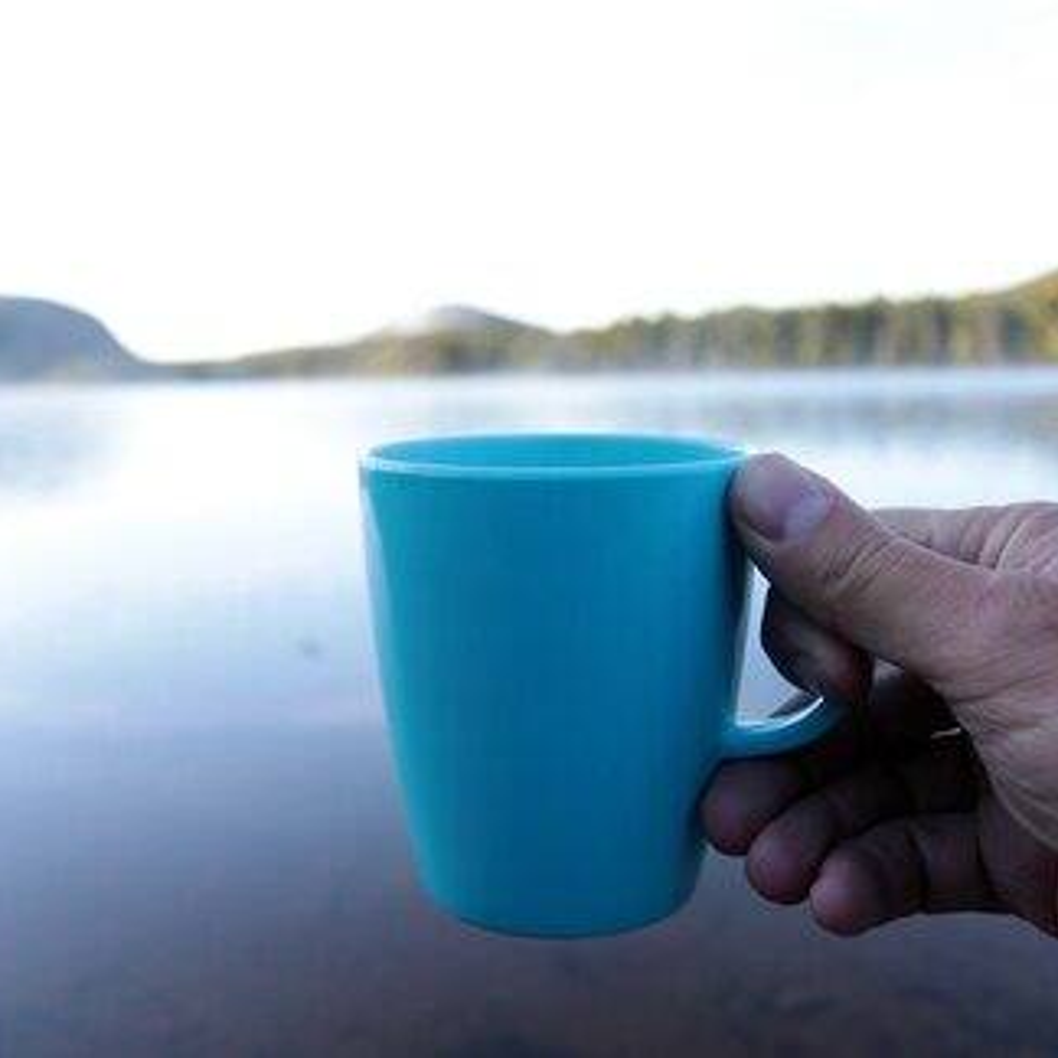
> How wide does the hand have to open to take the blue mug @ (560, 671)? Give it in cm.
8.9 centimetres.
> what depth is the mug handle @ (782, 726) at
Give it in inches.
11.0 inches.
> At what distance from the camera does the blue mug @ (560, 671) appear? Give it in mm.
246 millimetres.
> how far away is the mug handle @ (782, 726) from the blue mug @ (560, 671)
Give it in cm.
6.2 centimetres.
